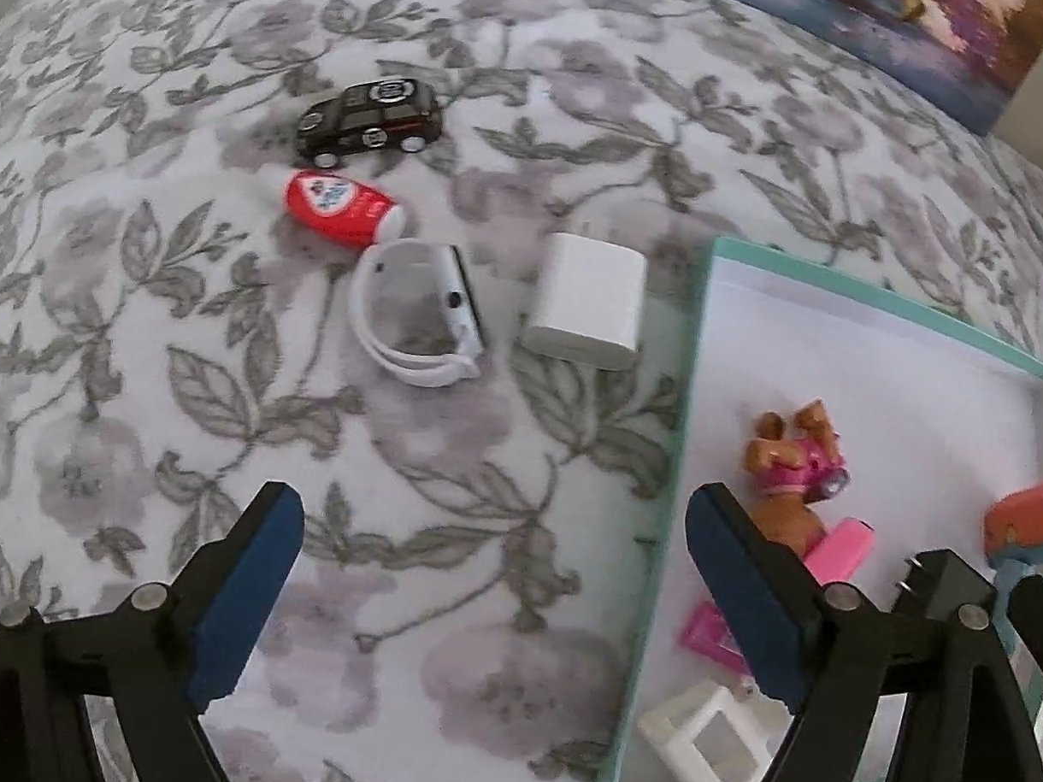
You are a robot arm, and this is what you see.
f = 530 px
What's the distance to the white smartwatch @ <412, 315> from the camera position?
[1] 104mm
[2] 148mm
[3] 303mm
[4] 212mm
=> [4]
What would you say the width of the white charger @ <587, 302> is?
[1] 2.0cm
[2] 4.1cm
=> [2]
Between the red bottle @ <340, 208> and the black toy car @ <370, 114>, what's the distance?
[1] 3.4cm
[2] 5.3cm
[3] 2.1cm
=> [2]
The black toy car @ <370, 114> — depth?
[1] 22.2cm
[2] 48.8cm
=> [1]
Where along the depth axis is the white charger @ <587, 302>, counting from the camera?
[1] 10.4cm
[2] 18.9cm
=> [2]
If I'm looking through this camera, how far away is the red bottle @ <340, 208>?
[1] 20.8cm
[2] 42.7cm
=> [1]
